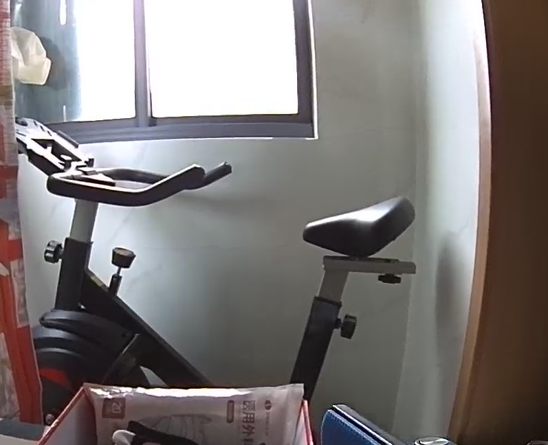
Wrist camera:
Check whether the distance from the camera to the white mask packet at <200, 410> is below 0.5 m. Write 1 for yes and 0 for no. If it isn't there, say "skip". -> 0
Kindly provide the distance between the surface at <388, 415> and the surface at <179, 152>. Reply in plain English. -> The surface at <179, 152> lies at a distance from the surface at <388, 415> of about 0.97 m.
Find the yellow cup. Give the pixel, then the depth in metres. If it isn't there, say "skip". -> skip
